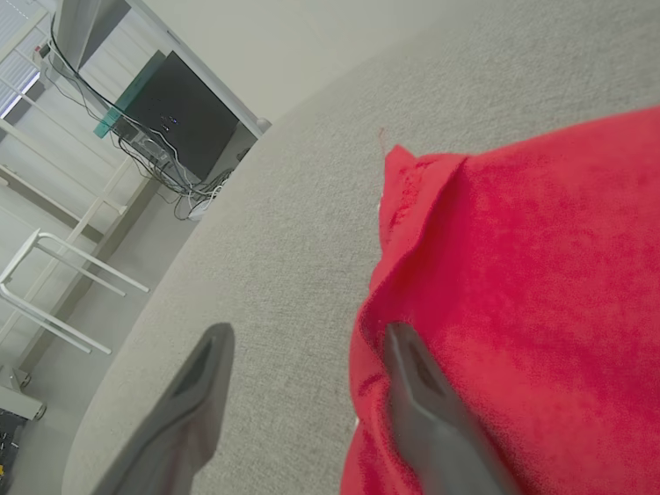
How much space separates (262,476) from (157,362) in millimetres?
193

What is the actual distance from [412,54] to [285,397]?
25.5cm

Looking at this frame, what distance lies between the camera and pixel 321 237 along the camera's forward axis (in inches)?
9.36

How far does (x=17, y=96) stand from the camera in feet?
6.422

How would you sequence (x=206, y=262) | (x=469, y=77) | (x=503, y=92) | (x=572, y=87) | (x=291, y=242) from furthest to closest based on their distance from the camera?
(x=206, y=262) > (x=291, y=242) > (x=469, y=77) > (x=503, y=92) > (x=572, y=87)

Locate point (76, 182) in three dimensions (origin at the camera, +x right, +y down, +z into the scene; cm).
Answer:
(-128.2, -33.0, 212.4)

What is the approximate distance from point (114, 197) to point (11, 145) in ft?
1.630

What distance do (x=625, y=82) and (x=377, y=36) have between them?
0.678 m

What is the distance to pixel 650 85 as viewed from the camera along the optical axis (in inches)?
5.55

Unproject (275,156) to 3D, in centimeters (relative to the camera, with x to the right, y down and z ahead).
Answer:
(-5.5, -8.8, 42.9)

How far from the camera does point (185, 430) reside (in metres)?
0.072

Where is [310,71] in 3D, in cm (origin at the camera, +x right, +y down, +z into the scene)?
(-4.1, -34.0, 87.8)

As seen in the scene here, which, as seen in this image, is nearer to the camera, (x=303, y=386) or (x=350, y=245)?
(x=303, y=386)

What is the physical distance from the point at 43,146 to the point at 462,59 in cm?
234.0

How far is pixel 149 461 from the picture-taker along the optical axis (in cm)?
6.4

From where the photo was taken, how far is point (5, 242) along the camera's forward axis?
1.926m

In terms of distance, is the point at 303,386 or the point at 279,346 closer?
the point at 303,386

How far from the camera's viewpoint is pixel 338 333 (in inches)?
6.90

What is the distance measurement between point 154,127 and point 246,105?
878mm

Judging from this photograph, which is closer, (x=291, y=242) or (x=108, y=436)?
(x=291, y=242)

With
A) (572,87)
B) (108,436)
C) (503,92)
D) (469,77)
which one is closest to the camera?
(572,87)

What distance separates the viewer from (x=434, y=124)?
22.4 cm

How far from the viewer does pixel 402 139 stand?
23.9cm
